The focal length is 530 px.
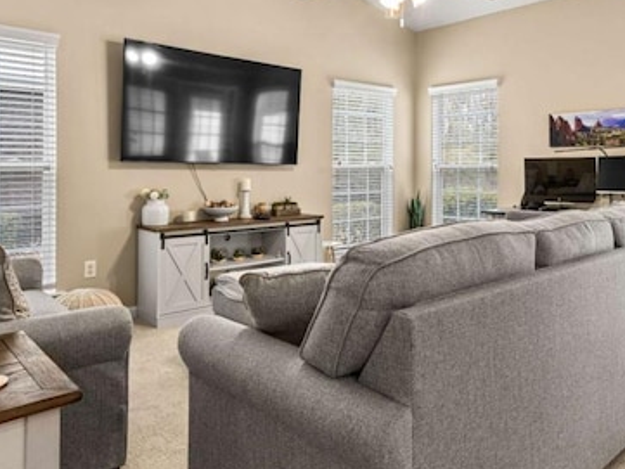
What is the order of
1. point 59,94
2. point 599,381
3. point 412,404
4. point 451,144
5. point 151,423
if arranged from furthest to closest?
point 451,144 > point 59,94 > point 151,423 > point 599,381 > point 412,404

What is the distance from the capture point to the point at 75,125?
415 centimetres

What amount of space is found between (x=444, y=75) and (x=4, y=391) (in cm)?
569

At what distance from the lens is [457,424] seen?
54.7 inches

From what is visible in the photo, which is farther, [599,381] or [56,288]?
[56,288]

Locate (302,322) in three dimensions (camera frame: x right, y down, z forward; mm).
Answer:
(-25, 278, 1757)

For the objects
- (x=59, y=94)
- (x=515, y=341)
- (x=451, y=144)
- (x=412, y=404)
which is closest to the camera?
(x=412, y=404)

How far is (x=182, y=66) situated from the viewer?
4.48 meters

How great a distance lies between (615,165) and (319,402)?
4.14m

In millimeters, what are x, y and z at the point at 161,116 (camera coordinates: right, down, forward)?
(-1215, -978, 4429)

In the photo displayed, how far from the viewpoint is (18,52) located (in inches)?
152

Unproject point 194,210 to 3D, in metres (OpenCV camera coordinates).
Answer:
(-1.00, -0.23, 4.76)

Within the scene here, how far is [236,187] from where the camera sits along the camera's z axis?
198 inches

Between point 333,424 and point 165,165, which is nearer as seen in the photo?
point 333,424

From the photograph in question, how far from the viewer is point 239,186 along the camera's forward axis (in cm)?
502

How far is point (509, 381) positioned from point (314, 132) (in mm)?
4258

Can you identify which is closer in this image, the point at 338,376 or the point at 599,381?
the point at 338,376

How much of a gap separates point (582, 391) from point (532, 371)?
0.38 m

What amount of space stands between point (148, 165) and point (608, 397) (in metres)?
3.75

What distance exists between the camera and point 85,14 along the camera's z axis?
408 cm

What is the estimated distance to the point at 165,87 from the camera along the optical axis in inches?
174

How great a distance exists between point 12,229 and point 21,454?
3.20 metres

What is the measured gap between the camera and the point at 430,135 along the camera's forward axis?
20.5 ft
